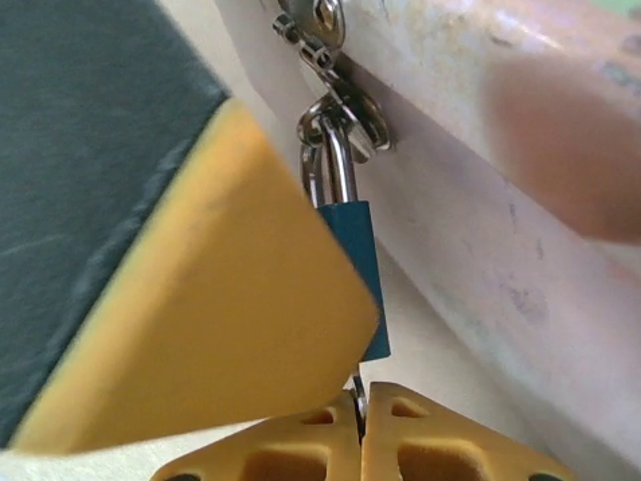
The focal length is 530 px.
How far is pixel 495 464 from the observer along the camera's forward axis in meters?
0.066

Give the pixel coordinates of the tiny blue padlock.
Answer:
[364,264]

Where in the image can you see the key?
[360, 392]

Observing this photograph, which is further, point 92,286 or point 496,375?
point 496,375

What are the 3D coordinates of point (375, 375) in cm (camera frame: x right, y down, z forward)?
(1.6, 3.8, 15.1)

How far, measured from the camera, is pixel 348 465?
6.8 cm

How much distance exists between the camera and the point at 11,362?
0.045 meters

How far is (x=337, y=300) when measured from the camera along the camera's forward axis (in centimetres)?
6.5

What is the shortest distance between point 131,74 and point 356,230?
0.164ft

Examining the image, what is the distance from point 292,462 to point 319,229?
3.8 centimetres

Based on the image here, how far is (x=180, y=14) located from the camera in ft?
1.036

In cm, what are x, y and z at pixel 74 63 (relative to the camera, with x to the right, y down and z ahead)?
(-2.0, -1.5, 4.5)

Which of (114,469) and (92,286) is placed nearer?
(92,286)

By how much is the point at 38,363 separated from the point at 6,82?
0.023m

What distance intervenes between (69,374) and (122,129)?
21 millimetres

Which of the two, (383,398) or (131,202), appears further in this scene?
(383,398)

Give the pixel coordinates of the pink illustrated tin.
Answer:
(566,105)

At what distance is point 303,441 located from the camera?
74mm

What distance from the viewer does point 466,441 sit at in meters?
0.072

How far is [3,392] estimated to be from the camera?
0.149 ft
